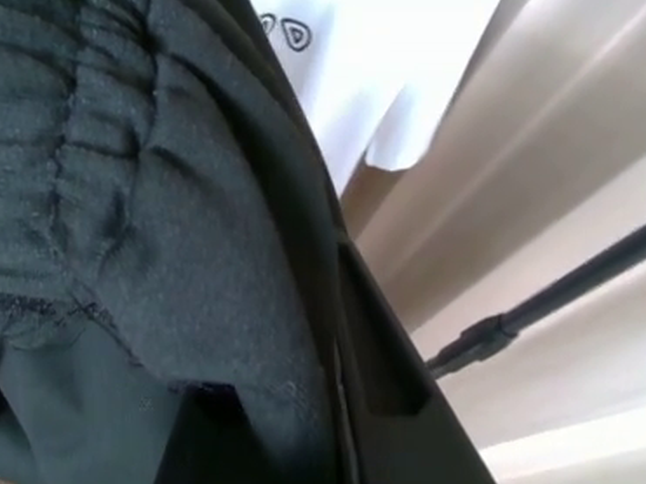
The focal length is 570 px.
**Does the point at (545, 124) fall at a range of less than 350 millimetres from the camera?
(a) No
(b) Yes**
a

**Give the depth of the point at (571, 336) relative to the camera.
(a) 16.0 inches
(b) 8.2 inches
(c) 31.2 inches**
c

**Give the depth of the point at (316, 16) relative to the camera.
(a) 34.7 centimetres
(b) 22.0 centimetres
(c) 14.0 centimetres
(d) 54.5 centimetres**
d

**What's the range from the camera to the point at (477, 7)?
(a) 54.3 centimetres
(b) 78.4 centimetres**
a

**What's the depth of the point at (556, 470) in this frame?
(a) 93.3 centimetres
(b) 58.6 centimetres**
a

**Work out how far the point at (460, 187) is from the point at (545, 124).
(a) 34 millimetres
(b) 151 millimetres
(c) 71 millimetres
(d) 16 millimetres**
b

